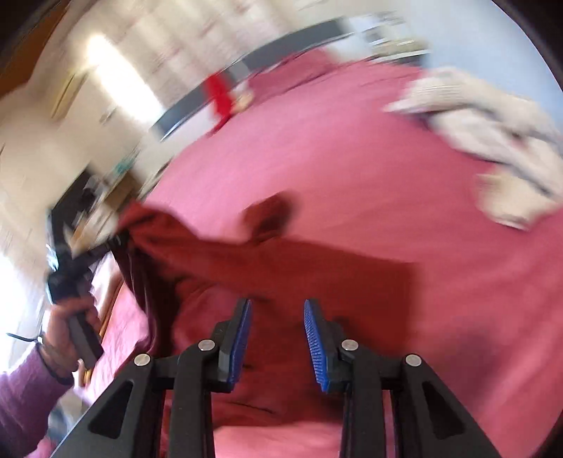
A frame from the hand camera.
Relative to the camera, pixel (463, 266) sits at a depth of 13.3 centimeters.
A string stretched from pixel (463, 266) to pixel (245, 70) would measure 182.8 centimeters.
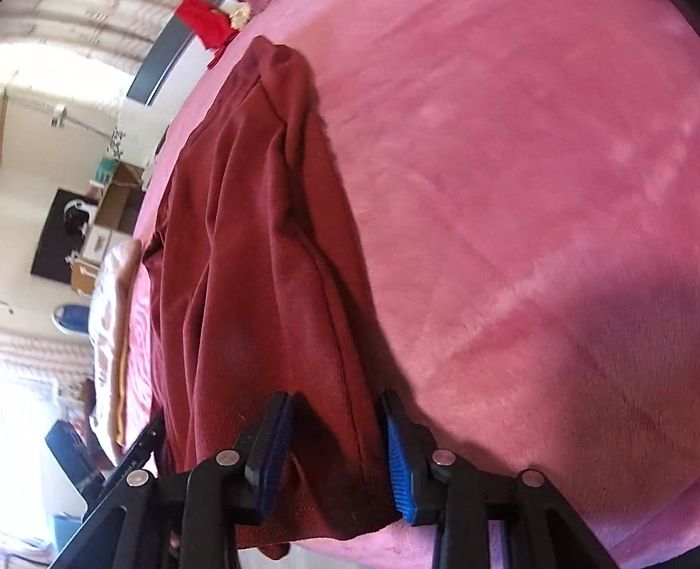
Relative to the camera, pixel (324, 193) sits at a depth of 15.8 centimeters.
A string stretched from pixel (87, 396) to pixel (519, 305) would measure 194.2 centimeters.
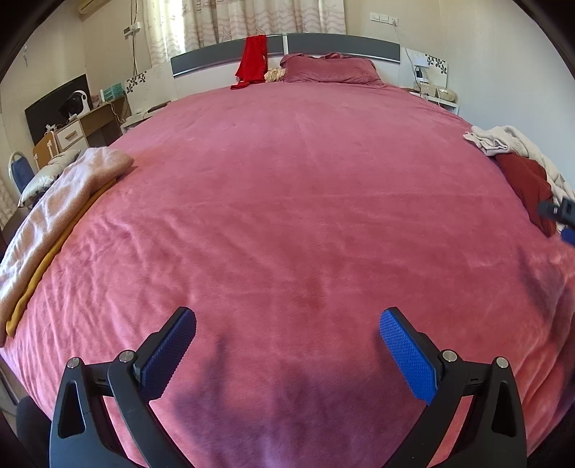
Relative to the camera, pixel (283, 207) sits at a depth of 23.2 centimeters.
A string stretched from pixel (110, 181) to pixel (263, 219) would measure 36.9 centimeters.
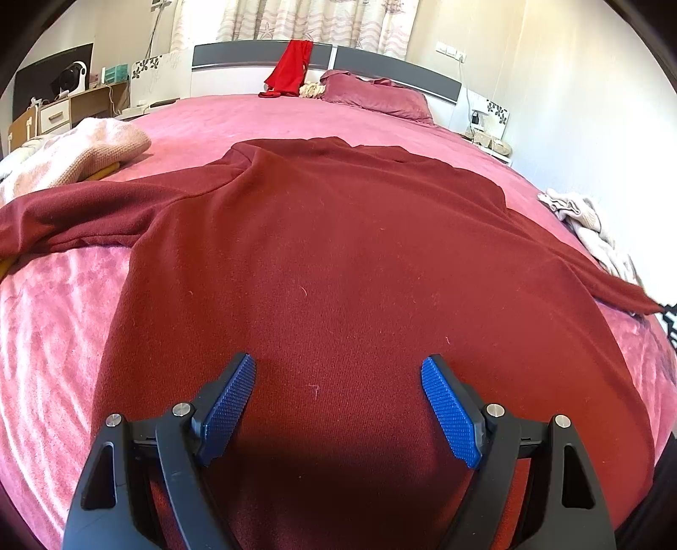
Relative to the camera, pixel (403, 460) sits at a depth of 8.7 centimeters.
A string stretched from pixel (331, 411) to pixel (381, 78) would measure 190.6 centimeters.
